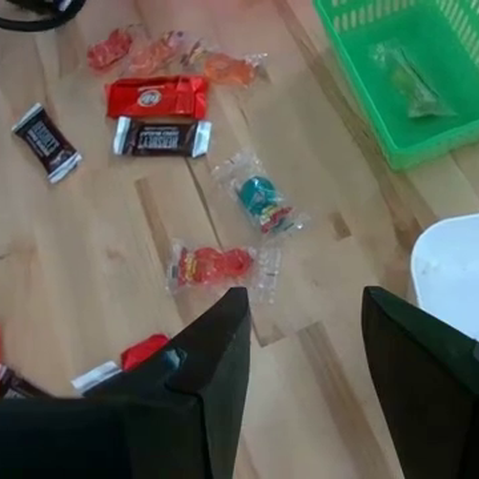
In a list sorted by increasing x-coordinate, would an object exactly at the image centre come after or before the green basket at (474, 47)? Before
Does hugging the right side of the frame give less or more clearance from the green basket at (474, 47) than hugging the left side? Less
